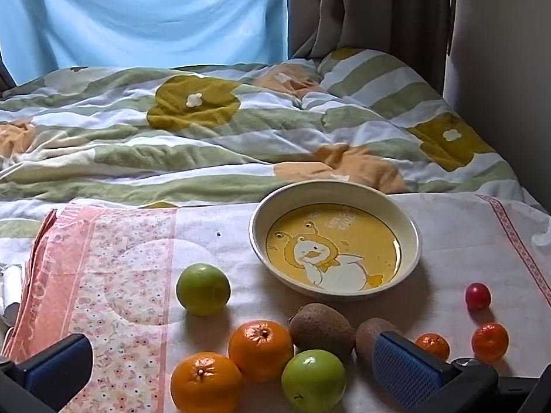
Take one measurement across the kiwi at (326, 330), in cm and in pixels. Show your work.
Actual size ≈ 6.3 cm
Opposite edges: (290, 321), (354, 338)
Size in pixels = √((354 - 290)² + (338 - 321)²) = 66 px
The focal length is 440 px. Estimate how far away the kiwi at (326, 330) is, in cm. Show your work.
Distance from the camera = focal length · actual size / size in pixels = 440 · 6.3 / 66 = 42.0 cm
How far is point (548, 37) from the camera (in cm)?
87.2
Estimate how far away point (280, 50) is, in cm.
164.0
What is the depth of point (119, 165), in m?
1.007
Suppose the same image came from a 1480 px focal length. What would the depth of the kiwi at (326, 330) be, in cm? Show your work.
Distance from the camera = focal length · actual size / size in pixels = 1480 · 6.3 / 66 = 141.3 cm
